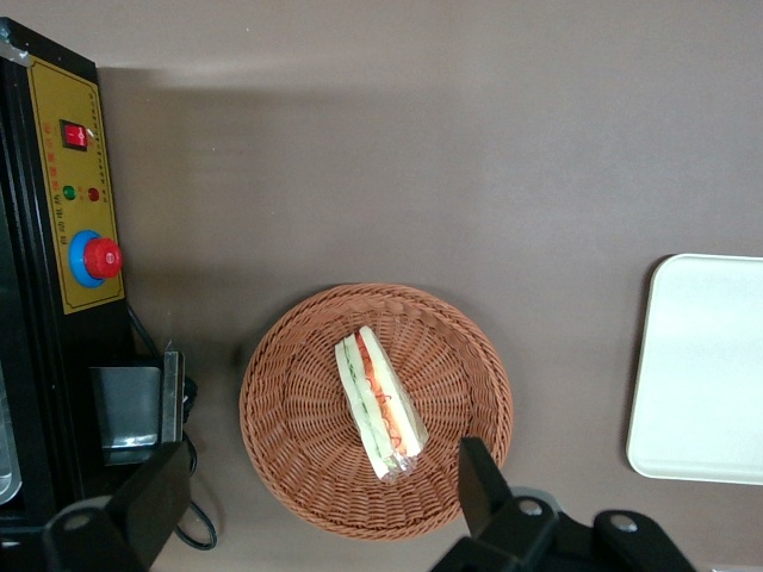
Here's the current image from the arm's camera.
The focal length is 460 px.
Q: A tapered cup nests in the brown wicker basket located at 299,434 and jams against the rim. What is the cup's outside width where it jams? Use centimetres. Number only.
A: 27.0
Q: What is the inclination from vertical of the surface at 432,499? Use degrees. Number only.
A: 40
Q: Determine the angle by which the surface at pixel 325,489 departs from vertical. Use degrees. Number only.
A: 42
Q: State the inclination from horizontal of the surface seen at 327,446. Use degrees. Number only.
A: 2
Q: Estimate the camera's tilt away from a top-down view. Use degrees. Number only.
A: 9
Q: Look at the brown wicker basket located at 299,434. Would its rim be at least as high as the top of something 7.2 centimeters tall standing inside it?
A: No.
